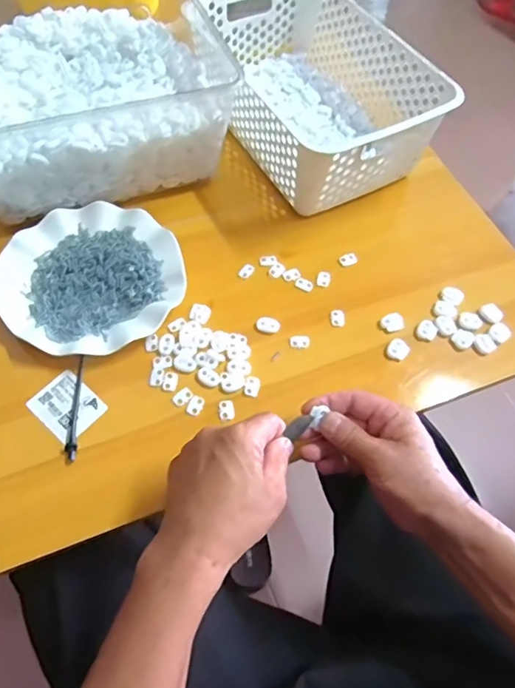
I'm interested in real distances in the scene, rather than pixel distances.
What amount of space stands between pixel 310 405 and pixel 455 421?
28.98 inches

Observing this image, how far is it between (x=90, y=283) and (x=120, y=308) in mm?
44

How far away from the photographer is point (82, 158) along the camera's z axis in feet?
1.64

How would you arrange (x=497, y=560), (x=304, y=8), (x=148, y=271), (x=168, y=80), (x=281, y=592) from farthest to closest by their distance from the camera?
(x=281, y=592) > (x=304, y=8) > (x=168, y=80) > (x=148, y=271) > (x=497, y=560)

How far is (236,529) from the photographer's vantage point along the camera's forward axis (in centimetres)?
33.9

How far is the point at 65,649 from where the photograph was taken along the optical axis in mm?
439

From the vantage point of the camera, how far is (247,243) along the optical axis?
571mm

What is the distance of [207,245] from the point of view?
0.56 meters

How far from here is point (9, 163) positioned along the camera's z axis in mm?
473

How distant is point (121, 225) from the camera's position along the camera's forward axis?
54.9cm

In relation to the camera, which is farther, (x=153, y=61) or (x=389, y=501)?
(x=153, y=61)

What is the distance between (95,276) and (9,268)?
0.09m

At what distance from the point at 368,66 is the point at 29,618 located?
72.9 cm

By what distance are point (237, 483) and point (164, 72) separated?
1.579ft

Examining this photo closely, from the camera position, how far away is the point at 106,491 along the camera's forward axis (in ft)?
1.42

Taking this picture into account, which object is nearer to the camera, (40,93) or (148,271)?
(148,271)

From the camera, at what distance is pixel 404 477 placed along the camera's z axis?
387 millimetres

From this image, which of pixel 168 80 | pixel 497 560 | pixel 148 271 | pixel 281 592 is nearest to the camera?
pixel 497 560

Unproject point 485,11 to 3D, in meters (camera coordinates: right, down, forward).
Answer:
(0.821, -1.196, 1.811)

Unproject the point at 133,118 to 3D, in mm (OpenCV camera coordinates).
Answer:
(-131, -237, 522)

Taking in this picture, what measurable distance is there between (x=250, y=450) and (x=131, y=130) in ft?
1.14

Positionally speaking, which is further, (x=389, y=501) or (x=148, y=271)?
(x=148, y=271)

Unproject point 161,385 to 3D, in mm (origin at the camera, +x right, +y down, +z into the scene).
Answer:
(-91, 39, 479)
